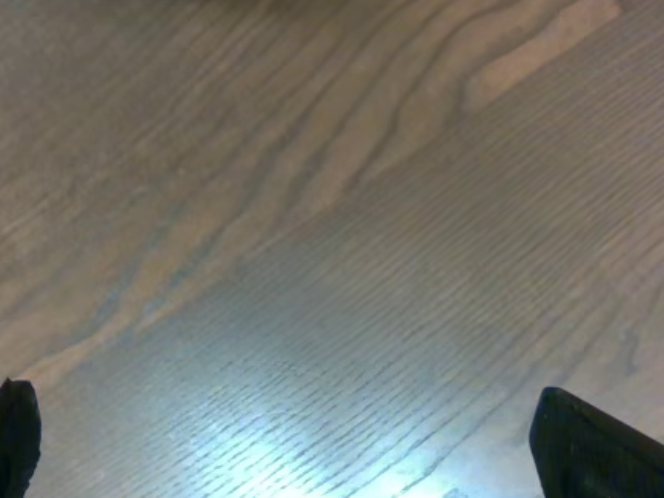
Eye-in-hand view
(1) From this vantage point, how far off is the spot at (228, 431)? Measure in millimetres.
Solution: 285 millimetres
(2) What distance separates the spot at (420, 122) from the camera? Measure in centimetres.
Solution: 28.0 centimetres
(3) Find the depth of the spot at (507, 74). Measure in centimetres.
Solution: 28.2 centimetres
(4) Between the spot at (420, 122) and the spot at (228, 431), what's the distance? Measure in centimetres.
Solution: 20.6 centimetres
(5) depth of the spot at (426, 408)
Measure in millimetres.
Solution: 296 millimetres
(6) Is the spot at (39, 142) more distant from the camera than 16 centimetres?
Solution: Yes
